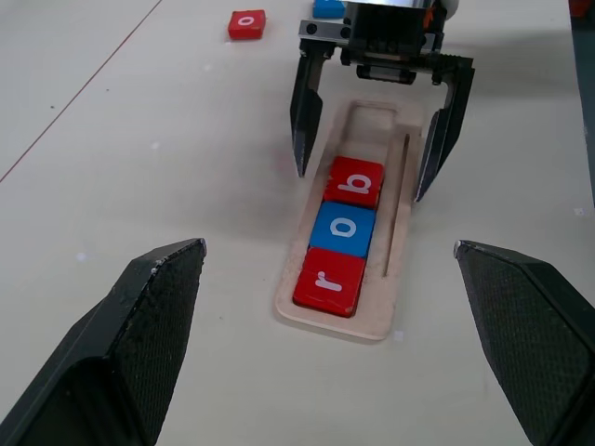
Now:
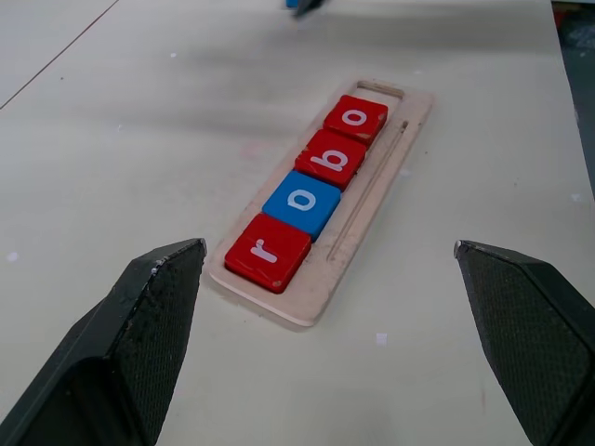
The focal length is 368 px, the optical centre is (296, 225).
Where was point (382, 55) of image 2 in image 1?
hidden
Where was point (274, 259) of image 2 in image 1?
moved
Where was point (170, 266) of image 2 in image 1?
on the gripper
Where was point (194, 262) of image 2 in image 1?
on the gripper
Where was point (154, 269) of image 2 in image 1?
on the gripper
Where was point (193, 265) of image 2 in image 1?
on the gripper
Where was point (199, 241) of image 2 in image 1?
on the gripper
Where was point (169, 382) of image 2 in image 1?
on the gripper
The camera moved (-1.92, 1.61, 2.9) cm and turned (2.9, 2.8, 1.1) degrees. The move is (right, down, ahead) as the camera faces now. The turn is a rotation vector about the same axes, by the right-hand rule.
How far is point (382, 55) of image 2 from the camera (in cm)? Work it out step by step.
In image 1: hidden, so can't triangulate
Depth ≈ 25.7 cm
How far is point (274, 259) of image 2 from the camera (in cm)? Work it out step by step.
In image 1: it moved, so can't triangulate
Depth ≈ 16.1 cm
